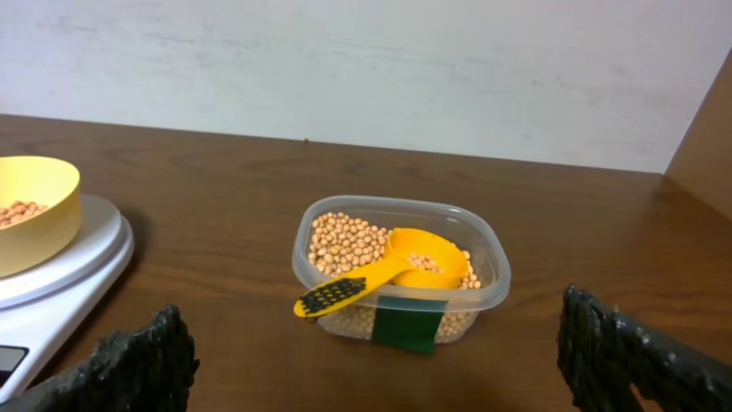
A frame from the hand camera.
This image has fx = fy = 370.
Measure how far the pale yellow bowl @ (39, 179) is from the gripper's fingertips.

Looks like 13.9 in.

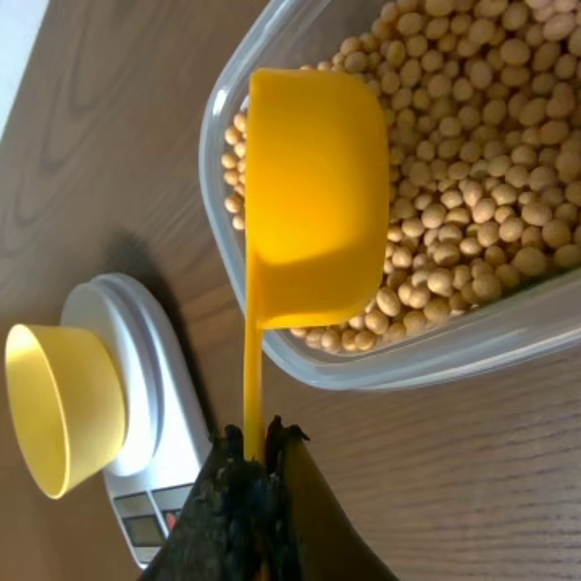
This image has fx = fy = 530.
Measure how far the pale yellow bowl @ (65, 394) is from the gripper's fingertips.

Looks like 9.5 in.

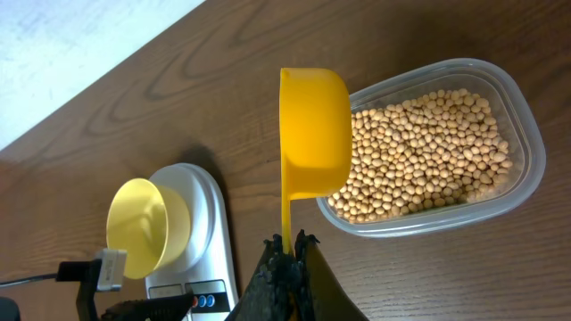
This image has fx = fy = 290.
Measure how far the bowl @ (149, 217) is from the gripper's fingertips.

Looks like 14.0 in.

